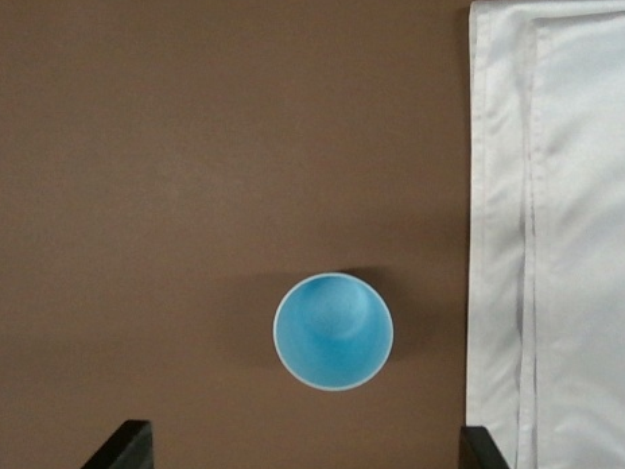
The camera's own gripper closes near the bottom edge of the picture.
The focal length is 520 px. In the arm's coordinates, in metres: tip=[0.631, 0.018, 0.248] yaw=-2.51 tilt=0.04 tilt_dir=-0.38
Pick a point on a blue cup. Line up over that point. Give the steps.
Blue cup: pixel (333, 321)
Going straight down, the gripper lands at: (333, 313)
Error right in the image ≈ -0.001 m
Error up in the image ≈ -0.007 m
Image right, in the arm's axes = (cos(yaw), sin(yaw)) = (cos(-2.51), sin(-2.51)) = (-0.807, -0.590)
Image up, in the arm's axes = (-sin(yaw), cos(yaw)) = (0.590, -0.807)
Move = error right × image right + error up × image up = -0.001 × (-0.807, -0.590) + (-0.007) × (0.590, -0.807) = (-0.003, 0.006) m
Target = tip + move = (0.631, 0.018) + (-0.003, 0.006) = (0.628, 0.024) m
Length of the move = √((-0.003)² + 0.006²) = 0.007 m
Lined up before moving (within 0.02 m)? 0.007 < 0.02, so yes
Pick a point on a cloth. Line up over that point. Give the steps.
Cloth: pixel (618, 333)
Going straight down, the gripper lands at: (333, 313)
Error right in the image ≈ 0.225 m
Error up in the image ≈ -0.021 m
Image right, in the arm's axes = (cos(yaw), sin(yaw)) = (cos(-2.51), sin(-2.51)) = (-0.807, -0.590)
Image up, in the arm's axes = (-sin(yaw), cos(yaw)) = (0.590, -0.807)
Move = error right × image right + error up × image up = 0.225 × (-0.807, -0.590) + (-0.021) × (0.590, -0.807) = (-0.194, -0.116) m
Target = tip + move = (0.631, 0.018) + (-0.194, -0.116) = (0.437, -0.098) m
Length of the move = √((-0.194)² + (-0.116)²) = 0.226 m
Lined up before moving (within 0.02 m)? 0.226 ≥ 0.02, so no
